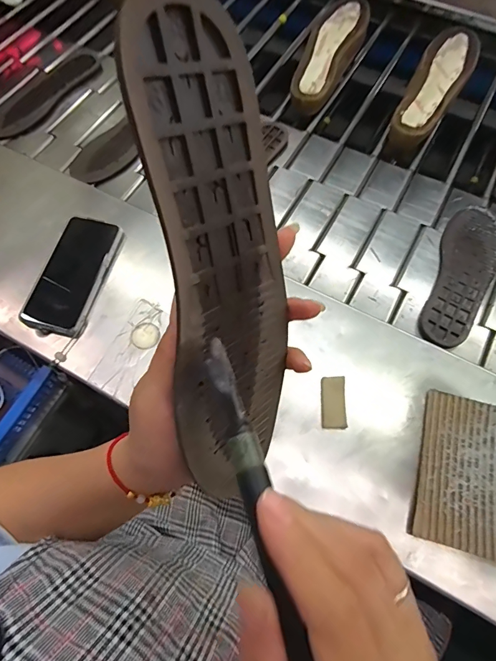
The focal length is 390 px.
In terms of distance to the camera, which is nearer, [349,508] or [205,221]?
[205,221]

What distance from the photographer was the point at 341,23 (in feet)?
2.378

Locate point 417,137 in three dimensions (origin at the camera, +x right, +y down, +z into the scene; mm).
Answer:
(285, -325, 658)

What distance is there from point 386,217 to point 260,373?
1.572 feet

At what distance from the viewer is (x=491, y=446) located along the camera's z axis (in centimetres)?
43.0

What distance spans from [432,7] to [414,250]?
61.4 cm

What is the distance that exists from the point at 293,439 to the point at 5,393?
18.32 inches

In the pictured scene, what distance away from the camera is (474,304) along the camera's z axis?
54.3 cm

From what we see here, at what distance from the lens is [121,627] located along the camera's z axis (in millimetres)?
203

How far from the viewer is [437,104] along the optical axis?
661mm

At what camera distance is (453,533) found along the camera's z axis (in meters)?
0.391

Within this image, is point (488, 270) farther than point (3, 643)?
Yes

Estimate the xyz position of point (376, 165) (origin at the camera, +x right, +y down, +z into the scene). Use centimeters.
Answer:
(21.9, -28.2, 66.6)

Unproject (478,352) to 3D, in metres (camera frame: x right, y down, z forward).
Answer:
(0.307, 0.029, 0.519)

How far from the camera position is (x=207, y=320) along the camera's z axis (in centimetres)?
19.1

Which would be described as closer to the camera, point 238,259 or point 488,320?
point 238,259

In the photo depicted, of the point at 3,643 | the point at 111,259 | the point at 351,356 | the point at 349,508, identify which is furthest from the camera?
the point at 111,259

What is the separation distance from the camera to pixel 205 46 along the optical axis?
6.23 inches

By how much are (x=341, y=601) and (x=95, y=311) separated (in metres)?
0.449

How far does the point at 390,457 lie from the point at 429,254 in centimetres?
32.1

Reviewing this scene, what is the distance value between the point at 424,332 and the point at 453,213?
22.3 centimetres

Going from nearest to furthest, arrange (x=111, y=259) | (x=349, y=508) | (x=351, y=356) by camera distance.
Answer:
1. (x=349, y=508)
2. (x=351, y=356)
3. (x=111, y=259)

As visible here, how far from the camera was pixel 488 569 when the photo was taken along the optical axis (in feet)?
1.254
